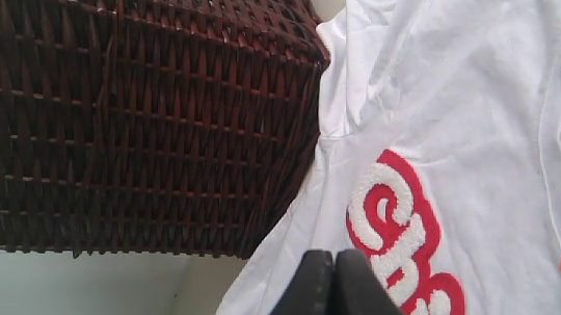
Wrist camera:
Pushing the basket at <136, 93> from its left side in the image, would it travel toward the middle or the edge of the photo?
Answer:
the middle
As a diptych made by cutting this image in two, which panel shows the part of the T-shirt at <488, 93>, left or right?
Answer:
right
